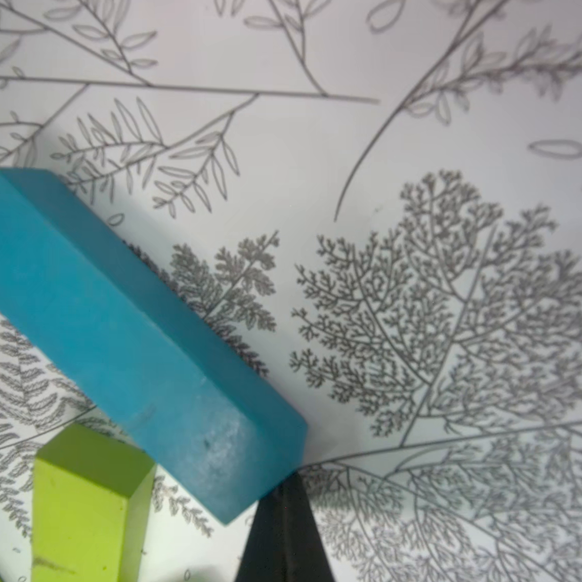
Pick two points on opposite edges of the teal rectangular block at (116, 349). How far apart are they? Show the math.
Actual size ≈ 3.1 cm
Endpoints: (80, 387), (173, 292)
Size in pixels = √((173 − 80)² + (387 − 292)²) = 133 px
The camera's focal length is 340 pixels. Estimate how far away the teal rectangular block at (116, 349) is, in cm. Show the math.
Depth = focal length × actual size / size in pixels = 340 × 3.1 / 133 = 7.9 cm
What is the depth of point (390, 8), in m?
0.06
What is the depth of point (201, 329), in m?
0.09
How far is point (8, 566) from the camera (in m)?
0.14
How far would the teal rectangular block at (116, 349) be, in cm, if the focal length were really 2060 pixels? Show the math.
Depth = focal length × actual size / size in pixels = 2060 × 3.1 / 133 = 48.0 cm
